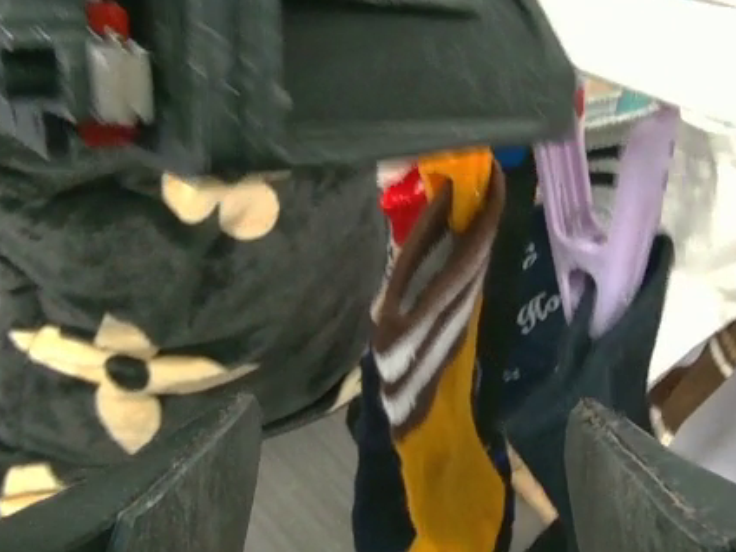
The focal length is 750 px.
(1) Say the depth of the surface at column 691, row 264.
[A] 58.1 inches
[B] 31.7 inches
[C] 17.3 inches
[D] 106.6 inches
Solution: C
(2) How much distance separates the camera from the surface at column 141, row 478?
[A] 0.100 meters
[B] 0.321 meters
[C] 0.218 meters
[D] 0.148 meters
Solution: A
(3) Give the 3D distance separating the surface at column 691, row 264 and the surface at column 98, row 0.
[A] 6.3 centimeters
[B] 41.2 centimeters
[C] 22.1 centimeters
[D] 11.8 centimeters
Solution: B
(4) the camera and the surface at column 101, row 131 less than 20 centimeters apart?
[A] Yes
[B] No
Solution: A
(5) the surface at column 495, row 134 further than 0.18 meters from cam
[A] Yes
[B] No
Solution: B
